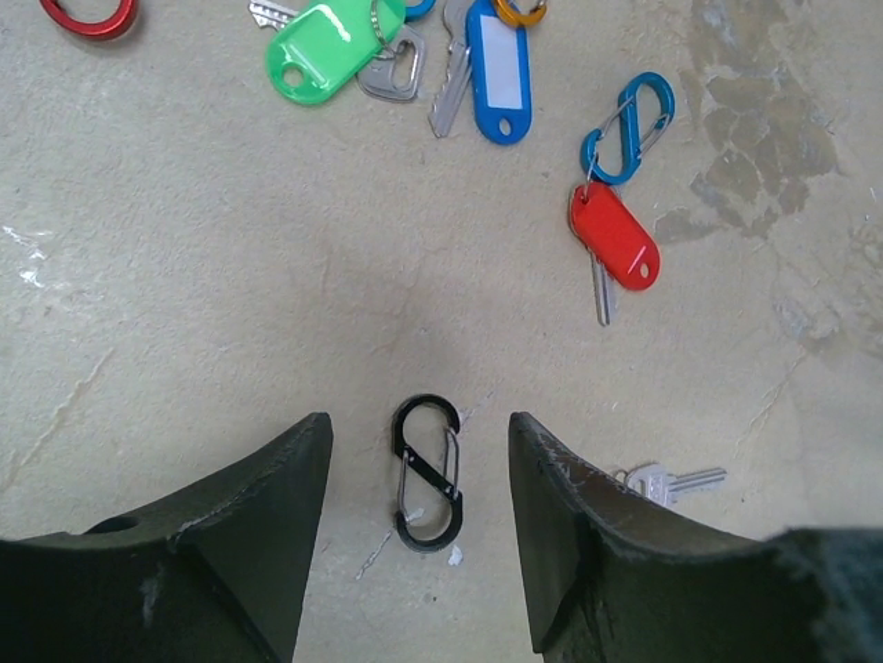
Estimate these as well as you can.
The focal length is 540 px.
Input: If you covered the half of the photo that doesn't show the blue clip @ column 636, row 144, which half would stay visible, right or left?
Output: right
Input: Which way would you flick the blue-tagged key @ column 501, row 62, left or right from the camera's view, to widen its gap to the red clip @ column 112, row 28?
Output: right
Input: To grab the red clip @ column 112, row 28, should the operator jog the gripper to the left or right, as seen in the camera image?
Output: left
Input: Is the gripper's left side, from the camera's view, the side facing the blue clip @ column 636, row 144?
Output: no
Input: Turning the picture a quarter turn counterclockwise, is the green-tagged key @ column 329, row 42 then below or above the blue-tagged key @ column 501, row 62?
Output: below
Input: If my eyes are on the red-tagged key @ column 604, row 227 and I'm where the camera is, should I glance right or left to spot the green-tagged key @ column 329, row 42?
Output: left
